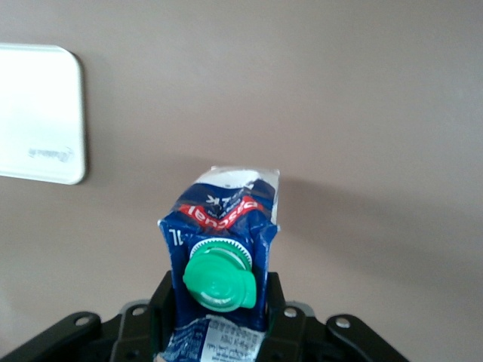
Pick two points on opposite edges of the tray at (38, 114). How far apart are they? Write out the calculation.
Physical size ≈ 23.0 cm
Edge pixels: (43, 45), (43, 181)
Size in pixels = 181 − 45 = 136 px
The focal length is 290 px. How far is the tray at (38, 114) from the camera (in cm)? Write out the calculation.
Depth = focal length × physical size ÷ size in pixels = 290 × 23.0 ÷ 136 = 49.0 cm
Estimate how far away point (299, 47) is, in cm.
39.5
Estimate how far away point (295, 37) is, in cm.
39.3
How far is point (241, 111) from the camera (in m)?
0.430
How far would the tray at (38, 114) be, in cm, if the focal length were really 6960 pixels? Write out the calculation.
Depth = focal length × physical size ÷ size in pixels = 6960 × 23.0 ÷ 136 = 1177.1 cm
